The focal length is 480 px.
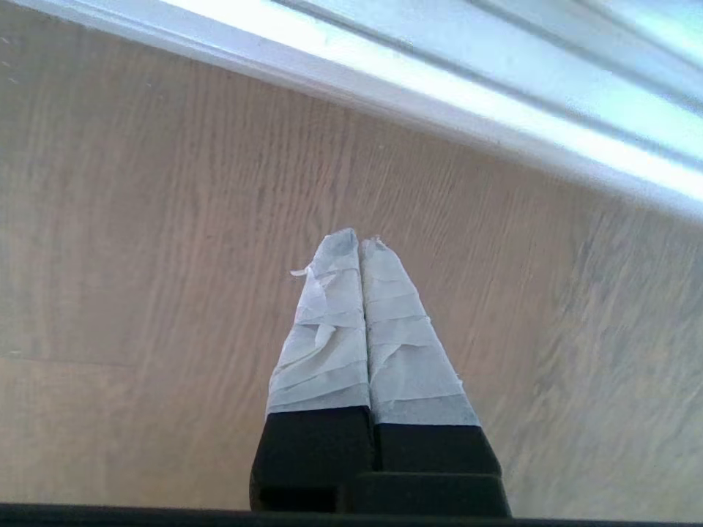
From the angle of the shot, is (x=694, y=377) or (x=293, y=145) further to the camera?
(x=694, y=377)

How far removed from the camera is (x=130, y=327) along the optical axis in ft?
1.125

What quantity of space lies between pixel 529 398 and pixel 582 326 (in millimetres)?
100

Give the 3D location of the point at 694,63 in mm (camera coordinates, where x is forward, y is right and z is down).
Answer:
(417, 279, -164)

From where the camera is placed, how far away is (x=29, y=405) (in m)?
0.325

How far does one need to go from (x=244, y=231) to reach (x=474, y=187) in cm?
21.4

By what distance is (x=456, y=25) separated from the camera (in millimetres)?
316

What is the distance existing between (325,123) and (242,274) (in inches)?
5.28

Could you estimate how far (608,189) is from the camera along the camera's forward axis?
20.26 inches

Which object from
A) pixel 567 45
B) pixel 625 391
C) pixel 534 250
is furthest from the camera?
pixel 625 391

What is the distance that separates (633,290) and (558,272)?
0.123 metres

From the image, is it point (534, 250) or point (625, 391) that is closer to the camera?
point (534, 250)

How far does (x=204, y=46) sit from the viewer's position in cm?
29.4

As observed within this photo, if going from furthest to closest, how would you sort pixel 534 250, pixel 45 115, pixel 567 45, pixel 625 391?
pixel 625 391, pixel 534 250, pixel 567 45, pixel 45 115

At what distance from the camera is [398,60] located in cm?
30.5

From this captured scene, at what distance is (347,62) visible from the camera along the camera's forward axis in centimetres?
29.1

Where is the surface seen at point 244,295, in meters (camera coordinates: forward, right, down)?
(0.376, -0.085, 0.025)

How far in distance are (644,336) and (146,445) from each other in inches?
22.49

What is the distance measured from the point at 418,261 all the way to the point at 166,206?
8.80 inches

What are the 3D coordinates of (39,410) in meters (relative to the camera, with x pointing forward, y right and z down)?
(0.329, -0.229, 0.109)

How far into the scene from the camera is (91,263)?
320mm

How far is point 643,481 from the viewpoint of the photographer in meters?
0.688

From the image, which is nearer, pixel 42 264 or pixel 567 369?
pixel 42 264
